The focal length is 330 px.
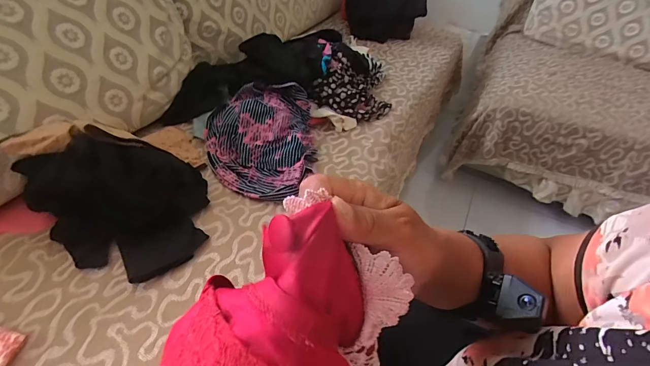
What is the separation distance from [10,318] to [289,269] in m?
0.520

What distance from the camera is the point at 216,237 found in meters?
0.571

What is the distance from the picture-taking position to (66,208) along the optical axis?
1.689ft

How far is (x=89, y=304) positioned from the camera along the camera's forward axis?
47.5 cm

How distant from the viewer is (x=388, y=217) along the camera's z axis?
20.6 centimetres

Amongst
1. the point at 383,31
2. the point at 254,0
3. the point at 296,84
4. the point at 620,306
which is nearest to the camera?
the point at 620,306

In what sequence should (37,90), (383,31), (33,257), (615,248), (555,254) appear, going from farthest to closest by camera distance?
(383,31), (37,90), (33,257), (555,254), (615,248)

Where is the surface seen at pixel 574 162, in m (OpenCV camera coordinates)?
(0.769, -0.062, 1.030)

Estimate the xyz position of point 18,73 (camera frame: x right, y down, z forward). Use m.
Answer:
(-0.507, -0.181, 0.552)

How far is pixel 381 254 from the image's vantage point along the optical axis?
19.3cm

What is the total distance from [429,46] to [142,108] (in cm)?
91.6

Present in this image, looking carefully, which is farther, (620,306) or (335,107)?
(335,107)

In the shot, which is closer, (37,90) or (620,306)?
(620,306)

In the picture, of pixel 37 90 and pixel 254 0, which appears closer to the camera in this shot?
pixel 37 90

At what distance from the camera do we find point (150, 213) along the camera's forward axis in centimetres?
54.8

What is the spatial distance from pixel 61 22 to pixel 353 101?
1.998 ft

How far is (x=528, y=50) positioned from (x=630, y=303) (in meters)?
1.253

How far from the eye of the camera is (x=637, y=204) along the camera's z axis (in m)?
1.008

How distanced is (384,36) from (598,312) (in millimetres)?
1132

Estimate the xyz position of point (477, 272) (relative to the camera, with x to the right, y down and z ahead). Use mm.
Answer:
(124, 73, 272)

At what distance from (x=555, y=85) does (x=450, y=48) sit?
13.89 inches

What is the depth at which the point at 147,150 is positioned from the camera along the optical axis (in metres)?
0.579

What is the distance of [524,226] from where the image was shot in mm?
1205
